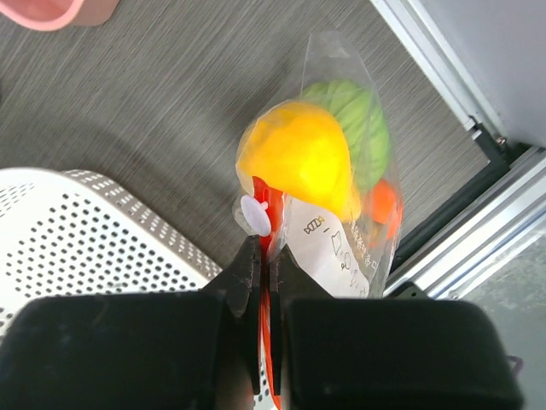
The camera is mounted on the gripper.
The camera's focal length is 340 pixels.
The spot at pixel (385, 295) and the spot at pixel (327, 136): which one is nearer to the camera?
Answer:
spot at pixel (327, 136)
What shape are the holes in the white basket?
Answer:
Small and round
Farther one, the spot at pixel (232, 288) or the spot near (337, 184)?
Answer:
spot near (337, 184)
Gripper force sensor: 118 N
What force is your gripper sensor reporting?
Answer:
The gripper force sensor reads 118 N.
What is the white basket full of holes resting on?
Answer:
The grey wood-grain surface
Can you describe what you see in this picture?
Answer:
Your black gripper is over a clear plastic bag holding yellow, green and orange items, beside a white perforated basket on a grey wood-grain surface.
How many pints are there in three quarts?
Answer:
Six pints
